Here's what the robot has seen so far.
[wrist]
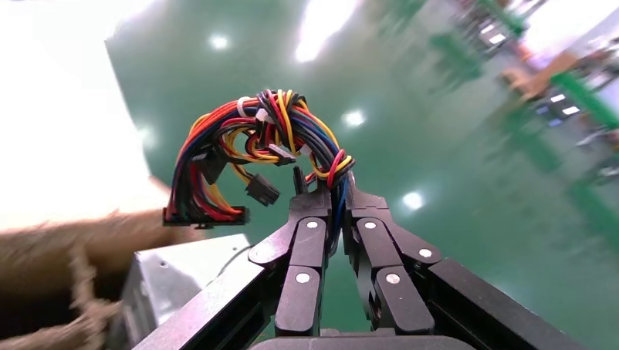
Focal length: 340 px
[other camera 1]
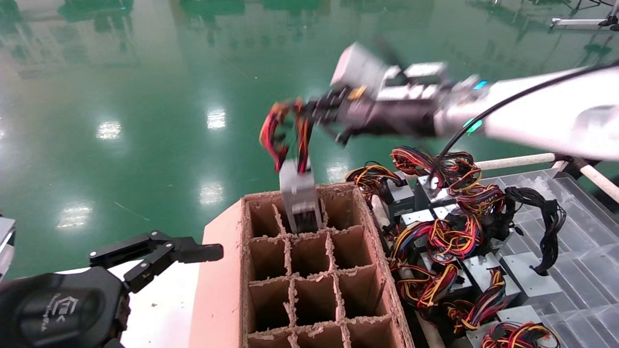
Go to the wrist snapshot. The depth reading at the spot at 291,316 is 7.8 cm.
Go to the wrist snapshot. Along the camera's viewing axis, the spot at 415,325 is 7.4 cm out.
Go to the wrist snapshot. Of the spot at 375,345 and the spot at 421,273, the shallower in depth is the spot at 375,345.
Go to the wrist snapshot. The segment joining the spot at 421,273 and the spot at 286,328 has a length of 4.5 cm.
